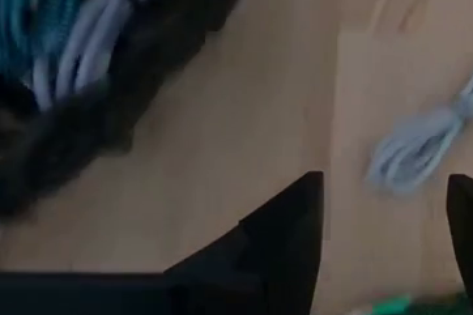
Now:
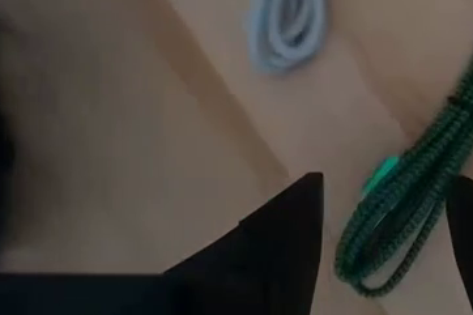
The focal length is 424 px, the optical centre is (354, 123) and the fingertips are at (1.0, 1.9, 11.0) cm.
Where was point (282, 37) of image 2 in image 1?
[398, 171]
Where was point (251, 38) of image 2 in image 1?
[379, 159]
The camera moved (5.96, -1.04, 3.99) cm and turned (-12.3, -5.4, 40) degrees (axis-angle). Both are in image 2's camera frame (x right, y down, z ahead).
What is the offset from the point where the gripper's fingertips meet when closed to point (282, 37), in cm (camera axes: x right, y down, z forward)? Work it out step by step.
Match in image 1: (398, 171)
Lens distortion: small
With the camera's turn undone = (398, 171) rotated by (12.3, 5.4, -40) degrees = (426, 33)
Parallax in x = 426 - 282 = 144 px
Pixels from centre = 426 - 354 = 72 px
Depth = (focal length · move right - pixels from centre · move ahead) / parallax = (424 · 5.96 - 72 · 3.99) / 144 = (2527.04 - 287.28) / 144 = 2239.76 / 144 = 15.6 cm
Right of the camera = (x - centre x) · depth / focal length = (282 - 354) · 15.6 / 424 = -2.6 cm
Down from the camera = (y - centre y) · depth / focal length = (37 - 123) · 15.6 / 424 = -3.2 cm
Offset = (right, down, depth) - fingertips = (-2.6, -3.2, 15.6) - (1.0, 1.9, 11.0) = (-3.6, -5.1, 4.6) cm
Between the fingers? no
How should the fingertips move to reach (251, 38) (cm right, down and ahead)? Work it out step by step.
Match in image 1: (379, 159)
Lens distortion: small
With the camera's turn undone = (379, 159) rotated by (12.3, 5.4, -40) degrees = (403, 36)
Parallax in x = 403 - 251 = 152 px
Pixels from centre = 403 - 354 = 49 px
Depth = (focal length · move right - pixels from centre · move ahead) / parallax = (424 · 5.96 - 49 · 3.99) / 152 = (2527.04 - 195.51) / 152 = 2331.53 / 152 = 15.3 cm
Right of the camera = (x - centre x) · depth / focal length = (251 - 354) · 15.3 / 424 = -3.7 cm
Down from the camera = (y - centre y) · depth / focal length = (38 - 123) · 15.3 / 424 = -3.1 cm
Offset = (right, down, depth) - fingertips = (-3.7, -3.1, 15.3) - (1.0, 1.9, 11.0) = (-4.7, -5.0, 4.3) cm
Between the fingers? no
